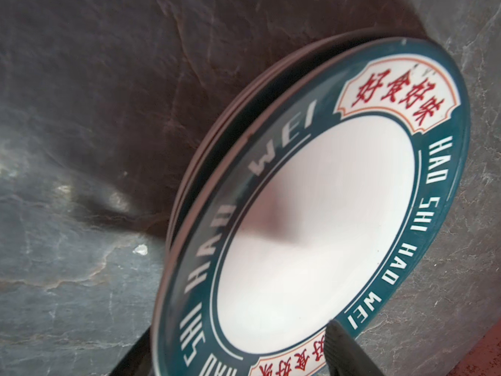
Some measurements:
Distance from the claw tips to the plate at <316, 217> is estimated at 6.3 centimeters.
